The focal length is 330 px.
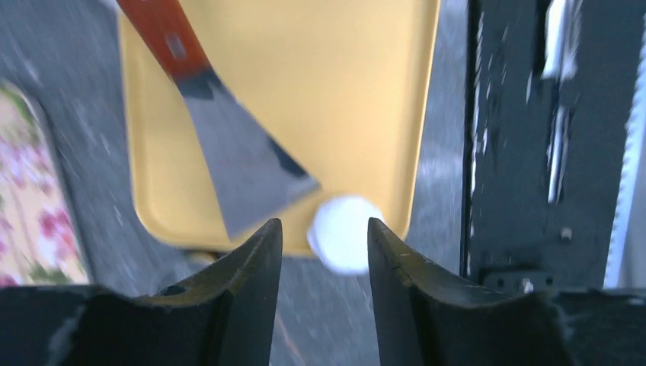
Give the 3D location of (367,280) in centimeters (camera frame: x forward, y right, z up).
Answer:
(28.9, 3.4, -8.5)

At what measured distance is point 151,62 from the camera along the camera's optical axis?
24.5 cm

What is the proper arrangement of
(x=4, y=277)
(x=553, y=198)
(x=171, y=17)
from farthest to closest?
(x=4, y=277) > (x=553, y=198) > (x=171, y=17)

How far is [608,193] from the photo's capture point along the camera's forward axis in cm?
25.6

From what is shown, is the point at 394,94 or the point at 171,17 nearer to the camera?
the point at 171,17

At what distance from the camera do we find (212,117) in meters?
0.25

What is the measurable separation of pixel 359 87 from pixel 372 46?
3.0 centimetres

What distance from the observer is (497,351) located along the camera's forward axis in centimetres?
4.0

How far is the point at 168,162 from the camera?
26.4 centimetres

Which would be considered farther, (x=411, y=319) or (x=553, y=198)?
(x=553, y=198)

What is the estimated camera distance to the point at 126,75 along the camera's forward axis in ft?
0.79

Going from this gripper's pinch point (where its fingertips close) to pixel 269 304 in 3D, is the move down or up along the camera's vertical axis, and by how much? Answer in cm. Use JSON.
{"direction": "down", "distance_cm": 2.0}

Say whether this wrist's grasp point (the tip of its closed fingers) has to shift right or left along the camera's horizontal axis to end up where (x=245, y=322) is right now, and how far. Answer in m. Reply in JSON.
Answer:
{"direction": "left", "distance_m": 0.017}

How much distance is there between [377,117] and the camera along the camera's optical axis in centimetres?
25.0

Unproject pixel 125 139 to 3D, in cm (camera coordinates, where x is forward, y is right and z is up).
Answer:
(26.3, -16.4, 3.6)

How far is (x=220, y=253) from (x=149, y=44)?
7.05 inches

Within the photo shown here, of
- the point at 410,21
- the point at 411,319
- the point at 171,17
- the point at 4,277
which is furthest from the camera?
the point at 4,277

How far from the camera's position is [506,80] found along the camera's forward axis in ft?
0.79

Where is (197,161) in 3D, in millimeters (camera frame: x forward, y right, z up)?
(263, -105, 18)

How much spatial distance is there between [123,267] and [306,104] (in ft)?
0.72

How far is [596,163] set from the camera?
0.25m

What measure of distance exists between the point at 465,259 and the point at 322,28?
21.9 cm

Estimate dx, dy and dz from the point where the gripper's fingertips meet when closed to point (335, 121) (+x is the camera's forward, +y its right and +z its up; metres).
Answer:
(0.103, 0.007, 0.066)

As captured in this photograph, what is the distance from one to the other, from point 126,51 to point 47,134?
0.323 feet

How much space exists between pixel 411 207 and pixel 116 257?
25.9 cm

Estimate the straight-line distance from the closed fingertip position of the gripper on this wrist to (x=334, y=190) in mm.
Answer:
117

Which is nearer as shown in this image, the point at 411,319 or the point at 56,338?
the point at 56,338
